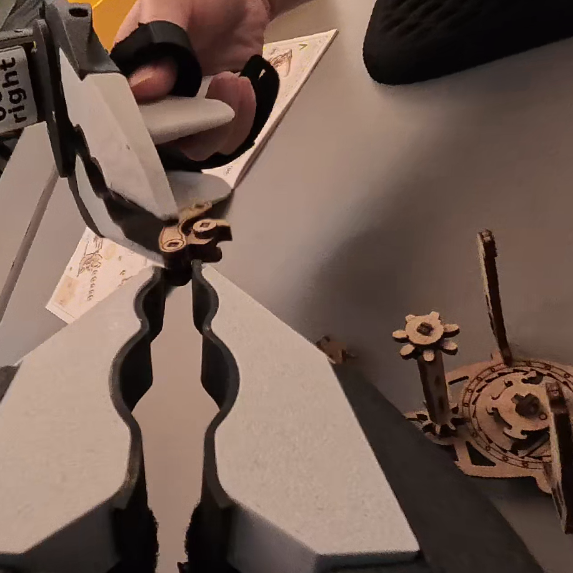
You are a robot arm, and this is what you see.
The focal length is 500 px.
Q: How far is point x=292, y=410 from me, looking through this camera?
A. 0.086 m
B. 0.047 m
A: A
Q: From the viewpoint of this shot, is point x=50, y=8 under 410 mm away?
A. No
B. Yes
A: B
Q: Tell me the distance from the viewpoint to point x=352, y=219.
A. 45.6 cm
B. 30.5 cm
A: B
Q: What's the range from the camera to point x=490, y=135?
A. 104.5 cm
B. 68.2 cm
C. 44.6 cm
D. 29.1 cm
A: D
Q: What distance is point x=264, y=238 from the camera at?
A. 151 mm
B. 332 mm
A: B
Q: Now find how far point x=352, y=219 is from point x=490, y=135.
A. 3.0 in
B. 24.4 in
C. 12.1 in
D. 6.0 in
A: A
